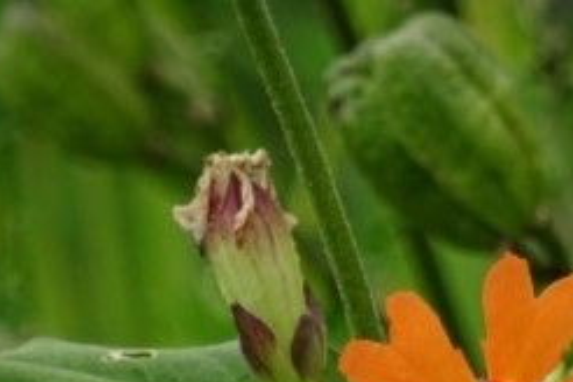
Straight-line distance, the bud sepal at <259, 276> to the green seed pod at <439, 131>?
0.163 m
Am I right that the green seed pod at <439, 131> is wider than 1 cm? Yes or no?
yes
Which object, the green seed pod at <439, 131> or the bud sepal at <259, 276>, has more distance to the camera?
the green seed pod
